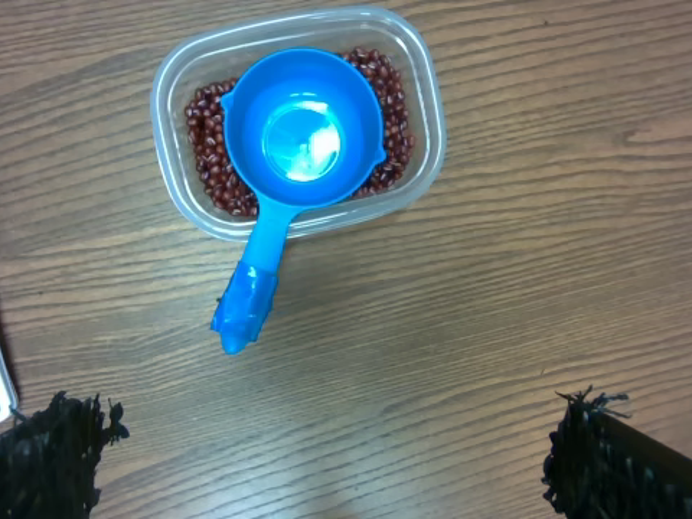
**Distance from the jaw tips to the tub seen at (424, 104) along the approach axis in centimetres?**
21.1 cm

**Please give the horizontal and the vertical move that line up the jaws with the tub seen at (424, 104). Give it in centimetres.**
5.1 cm to the right / 3.9 cm up

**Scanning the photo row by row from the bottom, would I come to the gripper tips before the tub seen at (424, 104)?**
yes

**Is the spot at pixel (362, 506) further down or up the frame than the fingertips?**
down

